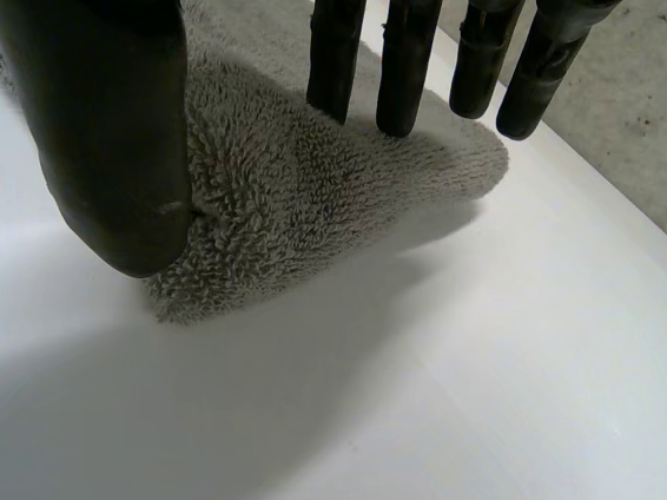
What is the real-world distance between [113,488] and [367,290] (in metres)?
0.102

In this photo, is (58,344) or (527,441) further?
(527,441)

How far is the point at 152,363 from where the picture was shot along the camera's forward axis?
12.1 cm

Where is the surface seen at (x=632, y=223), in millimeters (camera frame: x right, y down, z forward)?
(319, -28, 491)

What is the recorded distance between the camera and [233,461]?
0.117 meters

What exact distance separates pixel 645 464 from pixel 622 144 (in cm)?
49.8

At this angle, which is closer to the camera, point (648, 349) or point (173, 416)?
point (173, 416)

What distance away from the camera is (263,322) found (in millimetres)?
144

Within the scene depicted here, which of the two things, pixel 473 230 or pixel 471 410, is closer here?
pixel 471 410

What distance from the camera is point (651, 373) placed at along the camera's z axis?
0.255m

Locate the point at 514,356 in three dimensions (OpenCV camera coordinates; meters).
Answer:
(0.076, 0.045, 0.197)

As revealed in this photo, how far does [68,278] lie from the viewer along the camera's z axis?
0.408ft

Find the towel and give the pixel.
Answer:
[303, 183]

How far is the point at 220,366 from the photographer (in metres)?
0.130

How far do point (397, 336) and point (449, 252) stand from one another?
0.071 meters

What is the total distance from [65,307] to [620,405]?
0.232 meters

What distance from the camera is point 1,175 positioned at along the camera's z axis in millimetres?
135

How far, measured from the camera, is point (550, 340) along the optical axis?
0.221m
